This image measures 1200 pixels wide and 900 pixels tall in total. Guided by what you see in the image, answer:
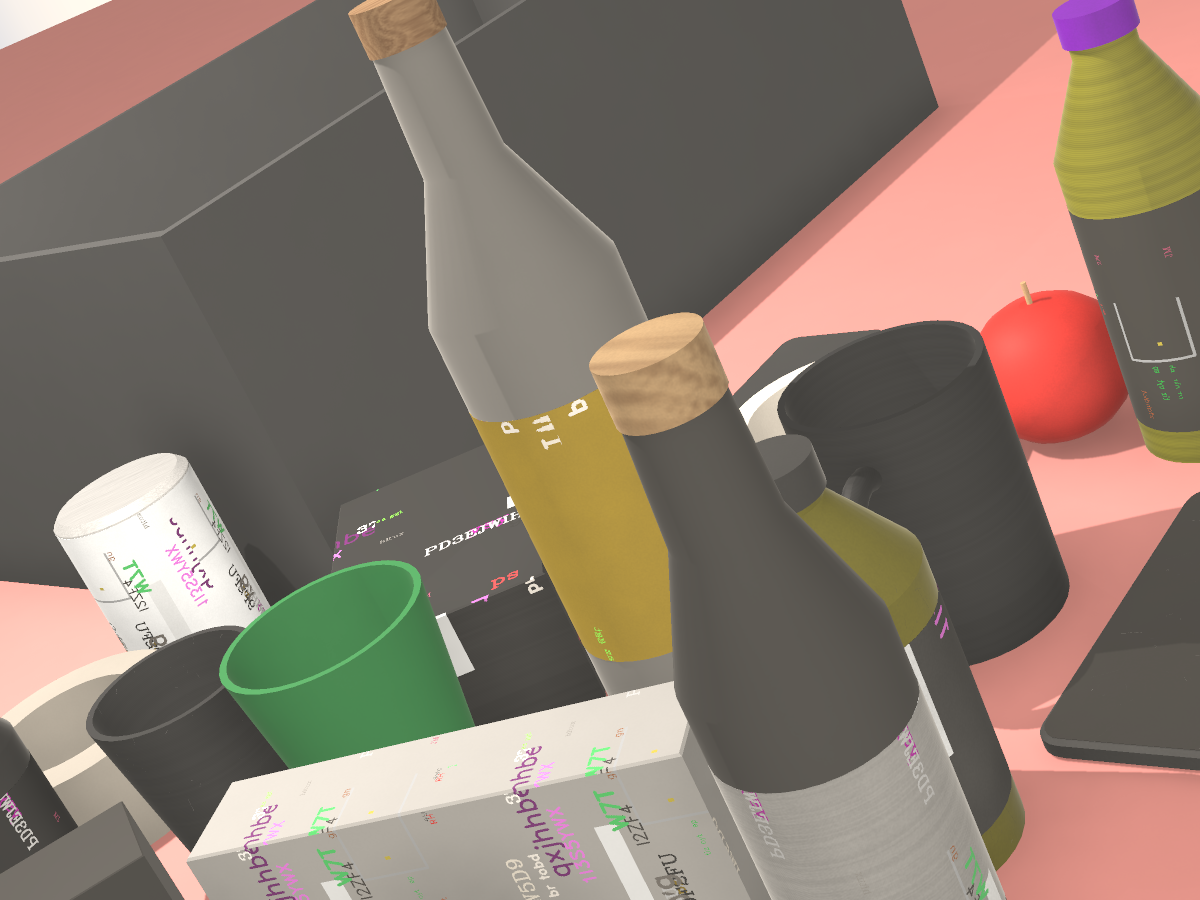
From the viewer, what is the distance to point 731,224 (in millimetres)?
1142

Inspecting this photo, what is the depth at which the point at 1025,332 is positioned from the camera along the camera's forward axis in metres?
0.78

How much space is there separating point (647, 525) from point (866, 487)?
0.283 feet

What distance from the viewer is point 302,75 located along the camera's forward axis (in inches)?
54.84

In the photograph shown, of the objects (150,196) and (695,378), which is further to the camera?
(150,196)

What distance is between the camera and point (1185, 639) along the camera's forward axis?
0.64 meters

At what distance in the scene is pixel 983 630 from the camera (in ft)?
2.24

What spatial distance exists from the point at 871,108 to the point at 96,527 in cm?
61.3

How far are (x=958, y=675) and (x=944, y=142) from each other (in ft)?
2.36

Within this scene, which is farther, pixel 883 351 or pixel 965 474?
pixel 883 351

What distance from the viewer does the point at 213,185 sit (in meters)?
1.34

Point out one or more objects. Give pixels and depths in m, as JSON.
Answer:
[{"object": "bottle", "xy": [530, 344], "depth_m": 0.654}, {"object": "can", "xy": [157, 554], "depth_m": 0.902}]

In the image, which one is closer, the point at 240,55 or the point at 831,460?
the point at 831,460

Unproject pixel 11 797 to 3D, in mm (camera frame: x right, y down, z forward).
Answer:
(-233, 137, 730)

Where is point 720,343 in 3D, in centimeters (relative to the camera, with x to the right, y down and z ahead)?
(7.0, -6.2, 107.5)

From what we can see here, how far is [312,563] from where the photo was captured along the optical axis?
37.26 inches

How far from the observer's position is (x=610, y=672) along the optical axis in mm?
724

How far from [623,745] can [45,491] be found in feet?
2.12
